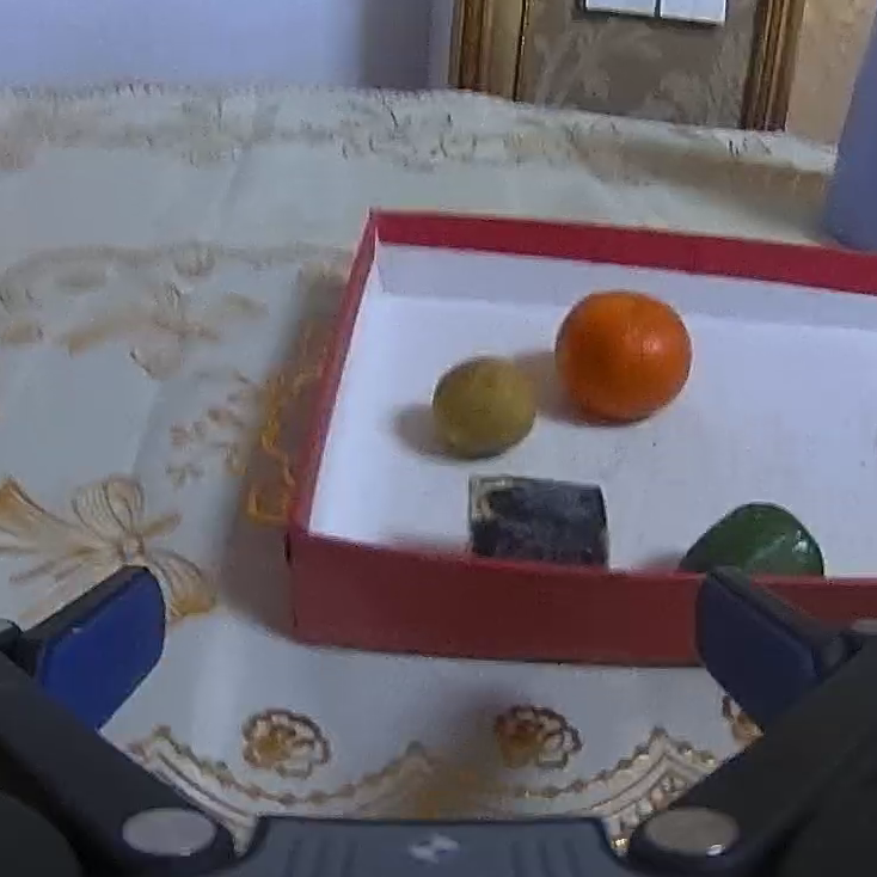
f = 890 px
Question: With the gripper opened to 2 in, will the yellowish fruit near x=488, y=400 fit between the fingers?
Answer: yes

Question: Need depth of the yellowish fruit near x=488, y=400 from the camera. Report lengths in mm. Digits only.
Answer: 244

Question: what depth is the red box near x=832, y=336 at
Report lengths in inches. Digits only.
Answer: 13

